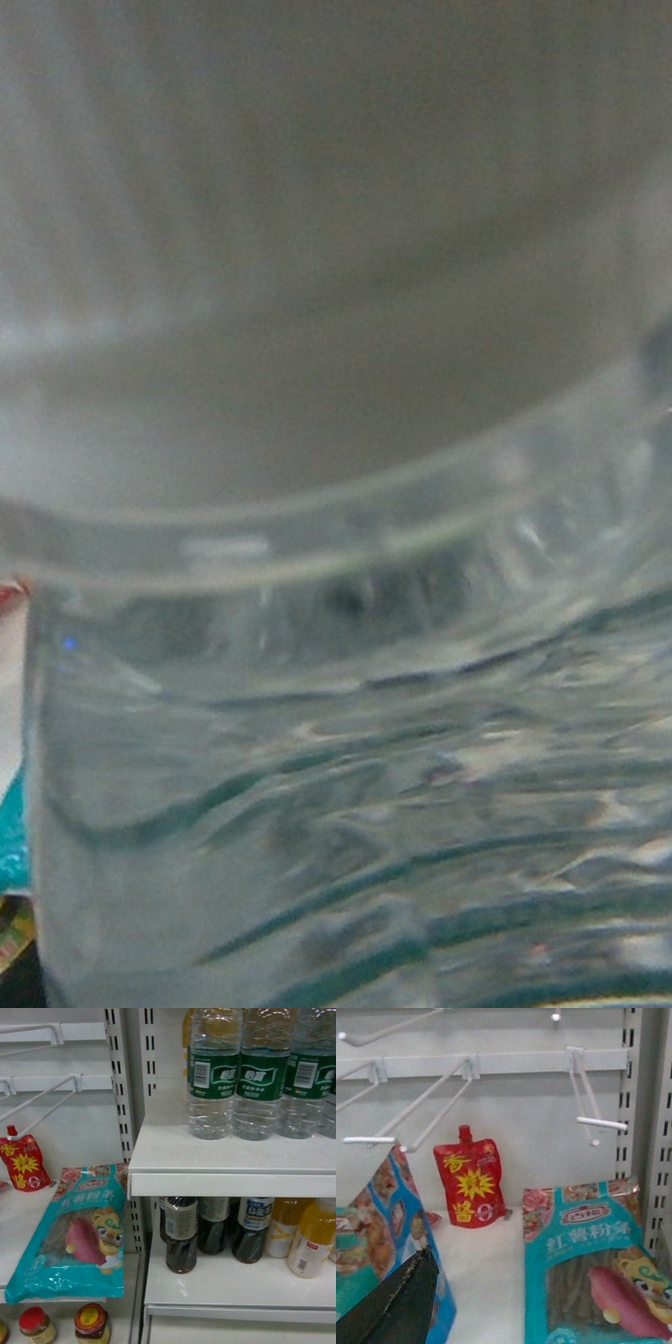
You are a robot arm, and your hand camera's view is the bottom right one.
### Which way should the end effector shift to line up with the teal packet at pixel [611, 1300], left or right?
right

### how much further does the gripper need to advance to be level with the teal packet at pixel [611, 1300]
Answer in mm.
271 mm

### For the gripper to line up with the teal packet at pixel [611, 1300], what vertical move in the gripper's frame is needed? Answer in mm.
309 mm down

